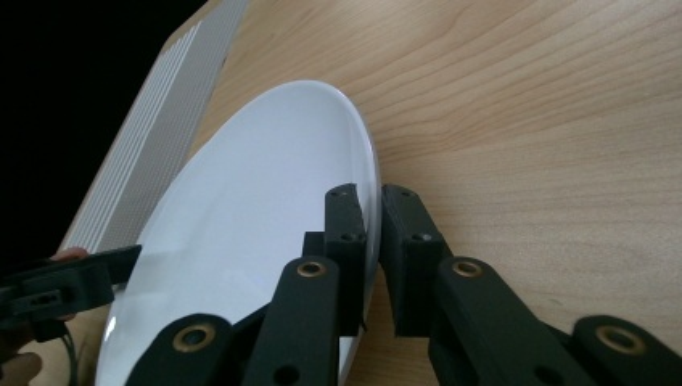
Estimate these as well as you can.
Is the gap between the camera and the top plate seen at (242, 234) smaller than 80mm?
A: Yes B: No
B: No
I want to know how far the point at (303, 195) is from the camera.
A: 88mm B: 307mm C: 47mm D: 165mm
D: 165mm
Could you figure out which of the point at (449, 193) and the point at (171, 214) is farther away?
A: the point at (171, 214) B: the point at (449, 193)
A: the point at (171, 214)
